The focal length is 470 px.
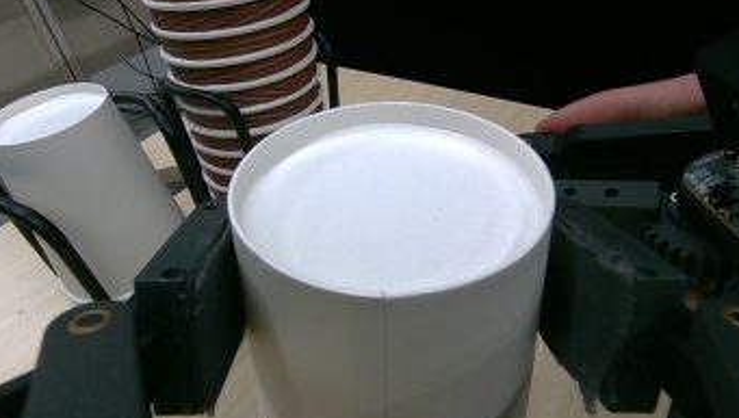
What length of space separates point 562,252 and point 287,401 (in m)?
0.06

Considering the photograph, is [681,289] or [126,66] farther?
[126,66]

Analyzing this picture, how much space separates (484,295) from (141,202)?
0.20 m

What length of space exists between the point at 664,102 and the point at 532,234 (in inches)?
4.25

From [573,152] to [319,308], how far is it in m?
0.10

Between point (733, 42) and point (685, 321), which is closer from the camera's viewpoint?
point (685, 321)

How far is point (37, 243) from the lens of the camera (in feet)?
0.78

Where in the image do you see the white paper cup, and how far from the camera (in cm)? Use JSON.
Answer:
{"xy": [391, 256], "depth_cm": 7.4}

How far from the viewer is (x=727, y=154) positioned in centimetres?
11.3

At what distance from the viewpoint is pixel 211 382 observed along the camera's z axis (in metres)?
0.08

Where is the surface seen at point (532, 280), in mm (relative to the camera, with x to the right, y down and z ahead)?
(26, 11, 76)

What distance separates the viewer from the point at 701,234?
4.50 inches

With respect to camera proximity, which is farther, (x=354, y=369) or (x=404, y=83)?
(x=404, y=83)

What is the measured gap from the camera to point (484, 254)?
0.243 feet

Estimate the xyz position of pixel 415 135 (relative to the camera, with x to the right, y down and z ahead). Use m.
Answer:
(0.009, -0.015, 0.098)

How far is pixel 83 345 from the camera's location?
60 millimetres

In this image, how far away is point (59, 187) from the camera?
0.627 feet

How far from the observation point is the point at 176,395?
2.90 inches
